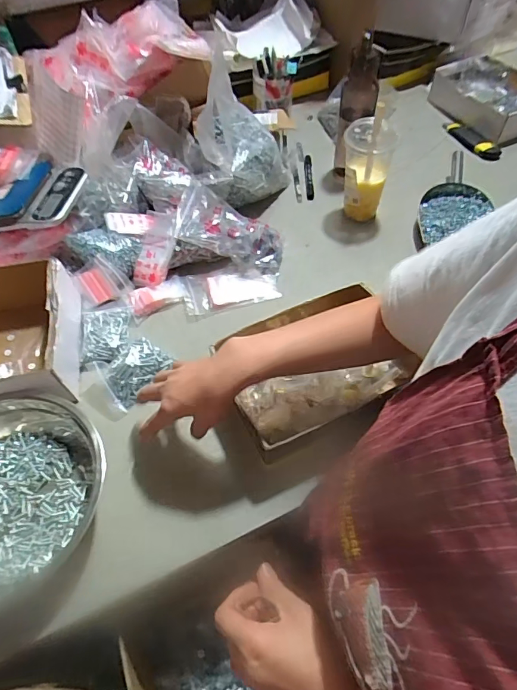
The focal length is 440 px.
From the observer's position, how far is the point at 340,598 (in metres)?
0.34

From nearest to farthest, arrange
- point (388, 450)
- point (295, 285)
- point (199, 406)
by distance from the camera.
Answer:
1. point (388, 450)
2. point (199, 406)
3. point (295, 285)

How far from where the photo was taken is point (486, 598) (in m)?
0.23

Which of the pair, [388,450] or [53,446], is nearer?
[388,450]

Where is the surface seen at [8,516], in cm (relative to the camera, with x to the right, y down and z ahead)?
(-30.7, 21.1, 54.1)

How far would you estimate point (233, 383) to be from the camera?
46.1cm

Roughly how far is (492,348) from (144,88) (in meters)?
0.81

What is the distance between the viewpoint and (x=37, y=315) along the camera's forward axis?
720 mm

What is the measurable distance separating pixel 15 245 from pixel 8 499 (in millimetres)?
396

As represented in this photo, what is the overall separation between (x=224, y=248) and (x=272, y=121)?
0.31m

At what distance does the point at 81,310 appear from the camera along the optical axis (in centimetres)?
71.6

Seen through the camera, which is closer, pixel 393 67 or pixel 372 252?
pixel 372 252

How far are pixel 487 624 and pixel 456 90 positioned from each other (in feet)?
3.69

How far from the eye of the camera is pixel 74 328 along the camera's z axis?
27.83 inches

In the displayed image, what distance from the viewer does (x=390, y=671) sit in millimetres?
288

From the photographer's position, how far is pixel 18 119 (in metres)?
0.74

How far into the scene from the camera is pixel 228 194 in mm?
816

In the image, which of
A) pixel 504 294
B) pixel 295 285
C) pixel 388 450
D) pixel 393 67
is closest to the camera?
pixel 504 294

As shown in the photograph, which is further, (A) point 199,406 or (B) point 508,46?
(B) point 508,46

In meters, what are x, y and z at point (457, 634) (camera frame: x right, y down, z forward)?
(0.112, 0.163, 0.247)

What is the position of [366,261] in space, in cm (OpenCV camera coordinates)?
(19.3, -14.9, 78.5)

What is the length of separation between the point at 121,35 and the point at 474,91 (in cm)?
74.2

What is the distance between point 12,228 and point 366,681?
73.2 cm
